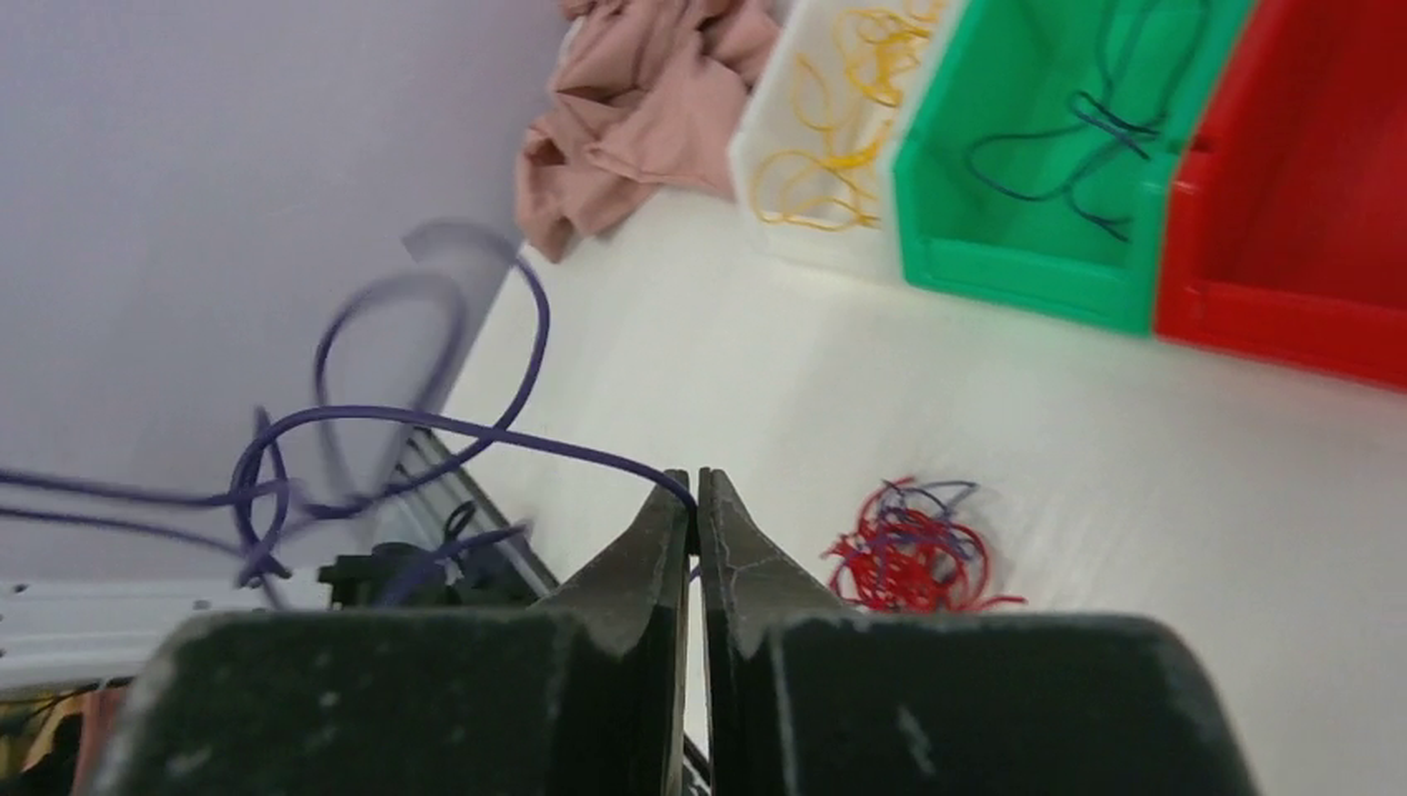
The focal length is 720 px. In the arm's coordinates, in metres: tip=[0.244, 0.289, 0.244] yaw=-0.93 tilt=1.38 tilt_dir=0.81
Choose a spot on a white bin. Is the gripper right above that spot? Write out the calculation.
White bin: at (856, 249)
Spot straight below the gripper: (1051, 605)
Error right in the picture ~ -0.050 m
Error up in the picture ~ 0.187 m
Picture right, in the arm's axes = (cos(yaw), sin(yaw)) = (cos(-0.93), sin(-0.93)) = (0.598, -0.802)
Picture up, in the arm's axes = (-sin(yaw), cos(yaw)) = (0.802, 0.598)
Move = error right * picture right + error up * picture up = -0.050 * (0.598, -0.802) + 0.187 * (0.802, 0.598) = (0.120, 0.152) m
New position = tip + move = (0.244, 0.289) + (0.120, 0.152) = (0.364, 0.441) m
Length of the move = sqrt(0.120**2 + 0.152**2) = 0.194 m
Lined up (within 0.02 m)? 0.194 >= 0.02, so no
